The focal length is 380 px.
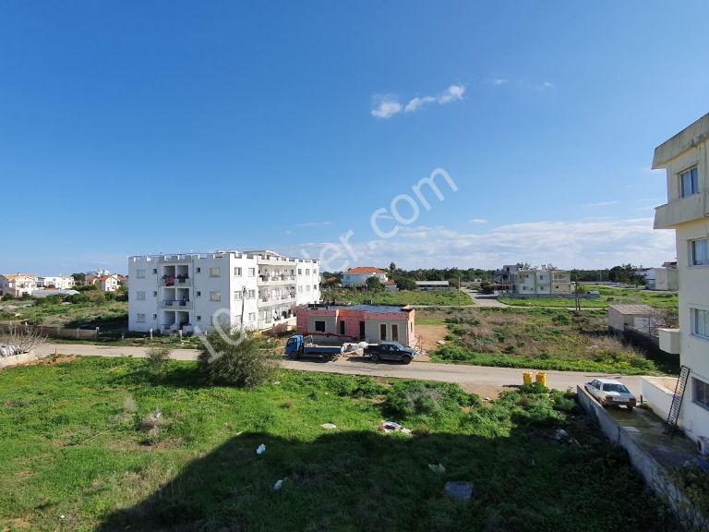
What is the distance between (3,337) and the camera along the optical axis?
27002mm

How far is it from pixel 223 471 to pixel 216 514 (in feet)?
7.55

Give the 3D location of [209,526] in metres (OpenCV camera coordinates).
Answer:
(-3.03, 5.38, 7.56)

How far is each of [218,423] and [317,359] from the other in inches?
530

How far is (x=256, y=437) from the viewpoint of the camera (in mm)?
12790

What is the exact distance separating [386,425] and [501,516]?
6117 millimetres

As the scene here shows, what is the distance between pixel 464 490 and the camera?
9.94m

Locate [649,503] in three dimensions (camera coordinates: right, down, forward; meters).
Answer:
(7.43, 6.07, 10.30)

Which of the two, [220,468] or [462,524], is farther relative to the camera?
[220,468]

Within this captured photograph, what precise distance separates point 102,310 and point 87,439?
171 ft

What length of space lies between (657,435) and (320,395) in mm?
12797

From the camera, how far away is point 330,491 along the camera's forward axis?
940 centimetres

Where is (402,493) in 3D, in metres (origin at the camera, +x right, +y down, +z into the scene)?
(1.14, 5.74, 9.66)

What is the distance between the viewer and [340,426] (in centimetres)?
1427

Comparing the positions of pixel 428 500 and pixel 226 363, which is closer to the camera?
pixel 428 500

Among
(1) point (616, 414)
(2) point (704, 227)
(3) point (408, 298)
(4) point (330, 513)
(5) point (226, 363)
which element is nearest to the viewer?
(4) point (330, 513)

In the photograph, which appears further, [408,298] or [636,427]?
[408,298]

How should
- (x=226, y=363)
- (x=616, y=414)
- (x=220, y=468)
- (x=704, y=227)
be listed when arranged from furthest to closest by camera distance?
(x=226, y=363) > (x=616, y=414) > (x=704, y=227) > (x=220, y=468)

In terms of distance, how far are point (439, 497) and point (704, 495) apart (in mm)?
5361

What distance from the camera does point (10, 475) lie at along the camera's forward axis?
949cm

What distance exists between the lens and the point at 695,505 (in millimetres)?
8481

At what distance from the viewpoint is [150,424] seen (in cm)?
1313

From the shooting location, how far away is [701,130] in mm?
12235
